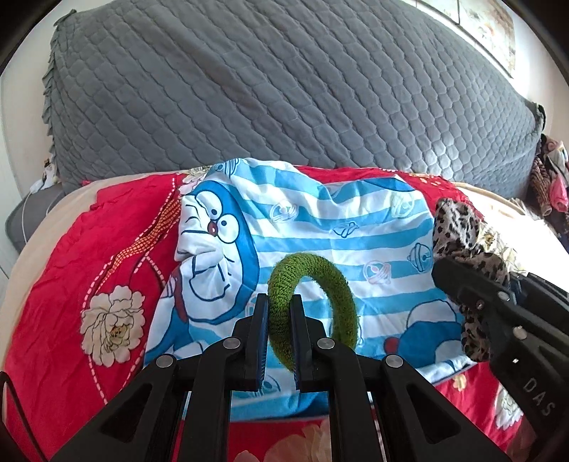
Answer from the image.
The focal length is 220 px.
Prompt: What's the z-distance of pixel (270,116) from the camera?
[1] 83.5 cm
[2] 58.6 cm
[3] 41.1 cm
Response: 3

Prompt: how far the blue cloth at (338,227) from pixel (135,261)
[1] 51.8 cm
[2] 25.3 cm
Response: 2

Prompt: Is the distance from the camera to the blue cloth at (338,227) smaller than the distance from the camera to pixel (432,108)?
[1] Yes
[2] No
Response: 1

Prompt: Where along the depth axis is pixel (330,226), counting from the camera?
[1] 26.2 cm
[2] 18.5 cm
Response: 1

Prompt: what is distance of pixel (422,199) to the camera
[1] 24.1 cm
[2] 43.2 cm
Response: 1

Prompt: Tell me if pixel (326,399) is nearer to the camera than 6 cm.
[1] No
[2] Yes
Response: 1

